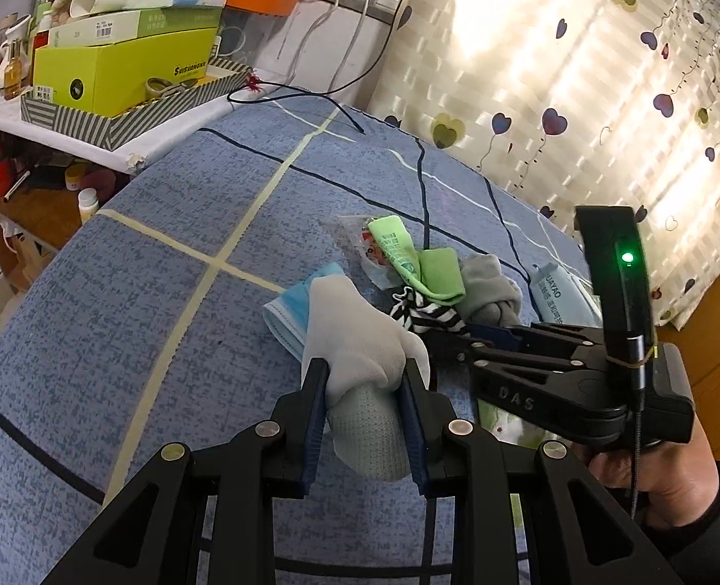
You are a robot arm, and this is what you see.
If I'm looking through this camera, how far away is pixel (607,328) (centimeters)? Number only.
10.6
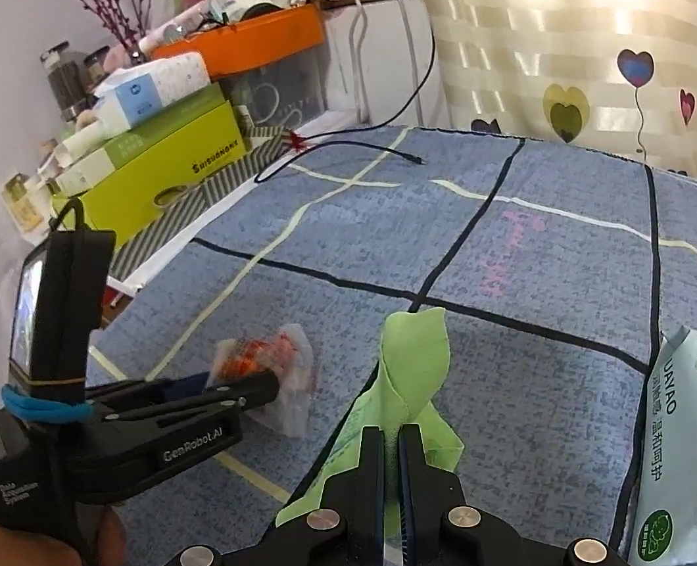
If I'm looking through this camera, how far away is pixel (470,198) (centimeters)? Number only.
37.1
